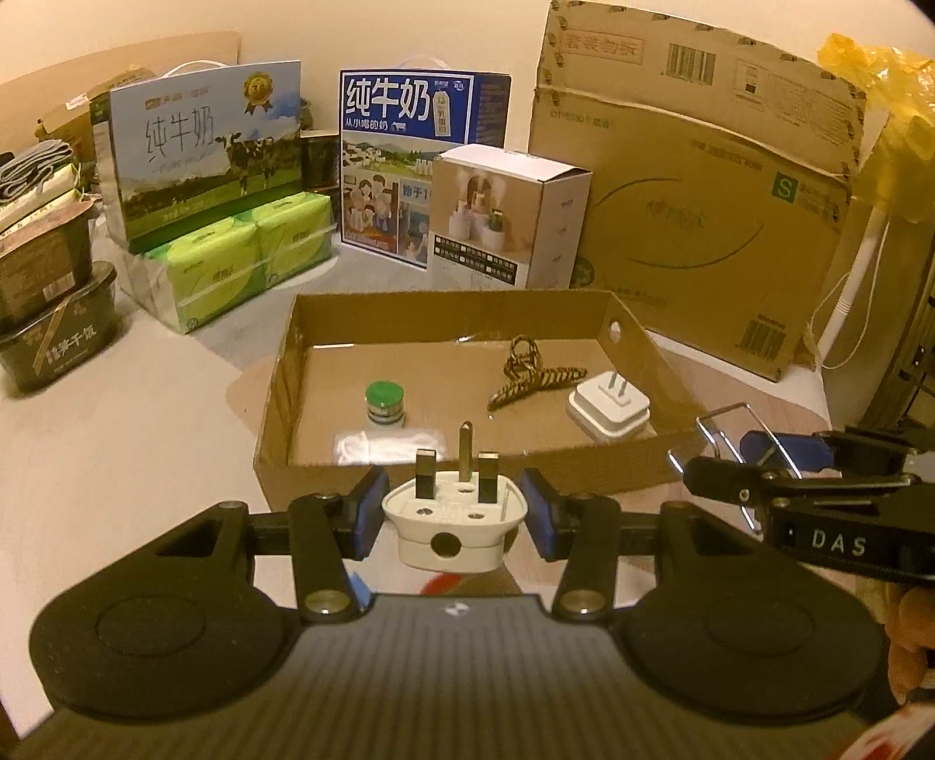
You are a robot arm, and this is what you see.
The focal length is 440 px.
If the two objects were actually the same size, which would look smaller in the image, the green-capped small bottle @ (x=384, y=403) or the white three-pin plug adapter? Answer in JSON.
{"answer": "the green-capped small bottle"}
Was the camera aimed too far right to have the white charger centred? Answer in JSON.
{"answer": "no"}
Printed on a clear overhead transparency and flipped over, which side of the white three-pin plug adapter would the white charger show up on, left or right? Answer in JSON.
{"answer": "left"}
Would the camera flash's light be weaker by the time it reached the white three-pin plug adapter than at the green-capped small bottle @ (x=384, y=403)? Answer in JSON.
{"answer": "no"}
